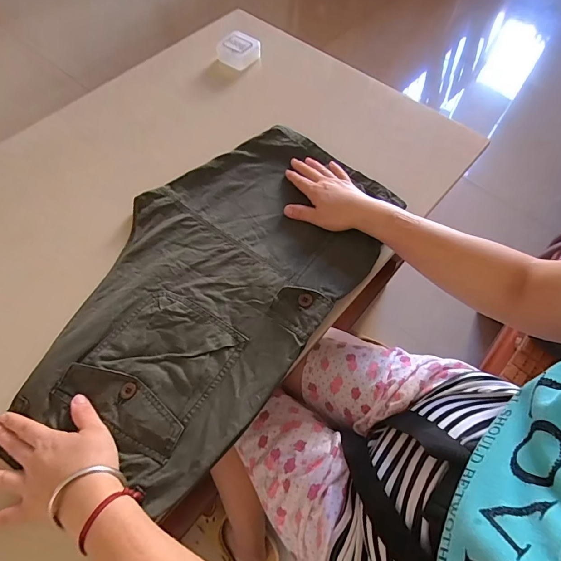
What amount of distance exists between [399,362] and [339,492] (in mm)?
186

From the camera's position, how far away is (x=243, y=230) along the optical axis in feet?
1.67

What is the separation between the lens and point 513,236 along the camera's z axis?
3.957 feet

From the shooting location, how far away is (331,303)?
42.9 cm

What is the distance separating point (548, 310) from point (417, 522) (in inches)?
8.82

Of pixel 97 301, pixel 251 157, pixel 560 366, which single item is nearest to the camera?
pixel 560 366

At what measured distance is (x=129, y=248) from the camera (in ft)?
1.60

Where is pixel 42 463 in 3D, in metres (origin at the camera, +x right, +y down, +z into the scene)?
(-0.227, 0.175, 0.346)

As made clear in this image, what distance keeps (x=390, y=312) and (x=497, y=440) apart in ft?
2.42

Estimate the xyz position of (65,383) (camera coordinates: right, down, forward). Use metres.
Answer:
(-0.238, 0.115, 0.404)

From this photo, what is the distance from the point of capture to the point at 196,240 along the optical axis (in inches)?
19.97

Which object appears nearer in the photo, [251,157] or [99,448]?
[99,448]

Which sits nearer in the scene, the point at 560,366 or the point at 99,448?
the point at 560,366

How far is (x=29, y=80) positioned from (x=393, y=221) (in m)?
2.36

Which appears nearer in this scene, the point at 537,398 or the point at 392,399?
the point at 537,398

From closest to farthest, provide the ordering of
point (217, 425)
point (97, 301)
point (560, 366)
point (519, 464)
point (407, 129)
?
point (519, 464)
point (560, 366)
point (217, 425)
point (97, 301)
point (407, 129)

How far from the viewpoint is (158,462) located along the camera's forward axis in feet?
1.20

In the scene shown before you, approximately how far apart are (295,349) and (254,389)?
6.3cm

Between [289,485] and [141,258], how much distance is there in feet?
1.14

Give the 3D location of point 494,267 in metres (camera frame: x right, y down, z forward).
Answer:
(0.236, -0.014, 0.392)

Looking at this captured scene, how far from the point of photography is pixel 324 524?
385 mm

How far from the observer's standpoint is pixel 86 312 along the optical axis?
444mm

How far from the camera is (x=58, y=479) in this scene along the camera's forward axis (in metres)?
0.33
